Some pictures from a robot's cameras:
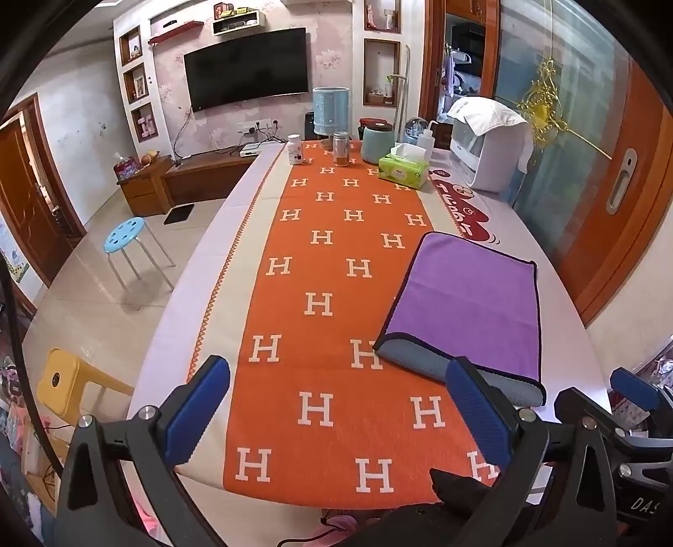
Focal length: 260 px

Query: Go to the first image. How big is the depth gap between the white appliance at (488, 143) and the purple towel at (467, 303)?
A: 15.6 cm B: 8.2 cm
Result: A
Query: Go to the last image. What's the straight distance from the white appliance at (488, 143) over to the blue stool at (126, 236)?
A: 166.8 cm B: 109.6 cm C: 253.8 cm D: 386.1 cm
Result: A
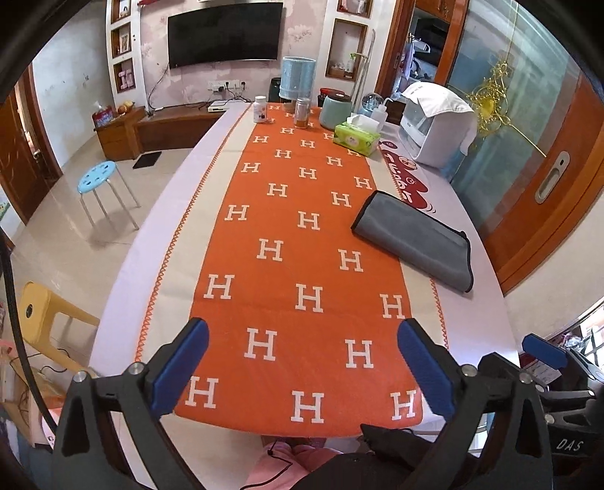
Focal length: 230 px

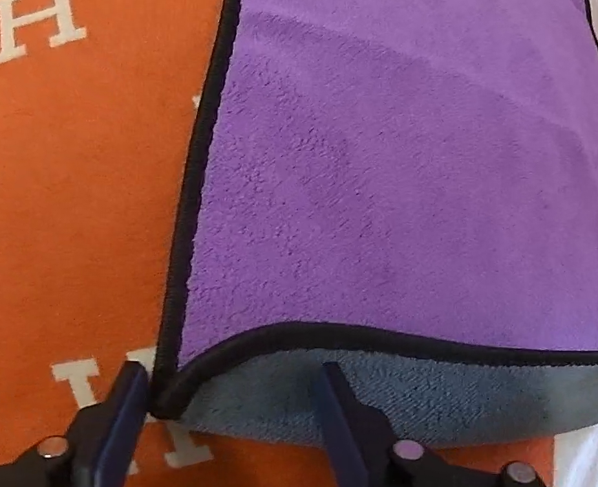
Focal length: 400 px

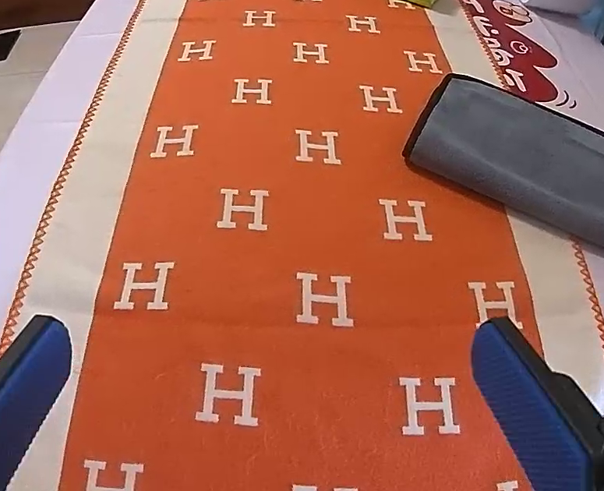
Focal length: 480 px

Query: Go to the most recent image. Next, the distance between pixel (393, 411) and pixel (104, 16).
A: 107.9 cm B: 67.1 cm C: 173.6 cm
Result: B
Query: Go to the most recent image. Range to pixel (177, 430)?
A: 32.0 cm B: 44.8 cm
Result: A
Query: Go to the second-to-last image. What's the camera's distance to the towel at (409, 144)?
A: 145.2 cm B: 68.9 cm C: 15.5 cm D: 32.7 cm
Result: C
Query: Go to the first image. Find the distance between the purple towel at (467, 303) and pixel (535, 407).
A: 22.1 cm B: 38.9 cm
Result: A
